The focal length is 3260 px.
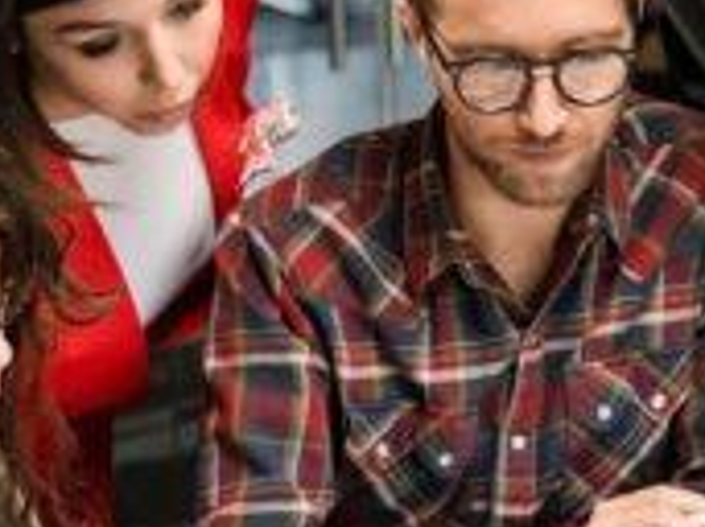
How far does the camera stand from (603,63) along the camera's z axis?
2117 mm

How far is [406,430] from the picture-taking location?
2198mm

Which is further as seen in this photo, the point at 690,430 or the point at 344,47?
the point at 344,47

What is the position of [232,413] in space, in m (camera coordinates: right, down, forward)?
(-0.08, 0.10, 2.15)

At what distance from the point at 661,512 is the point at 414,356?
259 mm

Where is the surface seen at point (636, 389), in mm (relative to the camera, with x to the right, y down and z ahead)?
(195, 86, 2231)

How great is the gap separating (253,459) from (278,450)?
18mm

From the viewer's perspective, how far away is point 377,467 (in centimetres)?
219

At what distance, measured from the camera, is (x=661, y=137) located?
7.60 ft

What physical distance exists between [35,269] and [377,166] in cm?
31

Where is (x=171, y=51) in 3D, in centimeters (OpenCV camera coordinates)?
(-12, -14, 223)

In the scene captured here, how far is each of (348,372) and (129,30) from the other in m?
0.28

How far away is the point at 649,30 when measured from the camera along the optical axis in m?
2.71

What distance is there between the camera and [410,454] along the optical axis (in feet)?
7.22

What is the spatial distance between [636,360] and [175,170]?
397 millimetres

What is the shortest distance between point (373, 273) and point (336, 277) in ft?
0.08

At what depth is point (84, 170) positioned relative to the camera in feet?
7.72

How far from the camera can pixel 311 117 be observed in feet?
16.5

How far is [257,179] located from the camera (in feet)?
8.14
